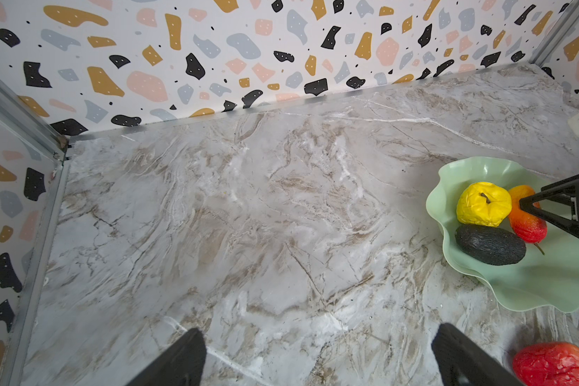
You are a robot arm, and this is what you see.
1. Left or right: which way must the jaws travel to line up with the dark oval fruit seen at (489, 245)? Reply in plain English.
Aligning the TCP with the dark oval fruit seen at (489, 245) requires a shift to the right.
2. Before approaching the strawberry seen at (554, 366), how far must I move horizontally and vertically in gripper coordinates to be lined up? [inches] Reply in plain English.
To center the strawberry seen at (554, 366) on the tool axis, the gripper moves 10.6 in to the right and 7.3 in down.
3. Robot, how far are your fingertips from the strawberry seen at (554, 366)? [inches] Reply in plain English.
Distance from the claw tips to the strawberry seen at (554, 366) is estimated at 13.4 in.
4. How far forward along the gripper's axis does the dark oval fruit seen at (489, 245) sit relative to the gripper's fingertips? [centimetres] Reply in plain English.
Ignoring sideways offset, the dark oval fruit seen at (489, 245) is ahead of the fingertips along the approach axis by 20.3 cm.
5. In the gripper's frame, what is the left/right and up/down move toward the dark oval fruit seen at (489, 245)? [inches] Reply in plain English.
The sideways and vertical offset from the gripper's axis to the dark oval fruit seen at (489, 245) is 9.4 in to the right and 4.2 in down.
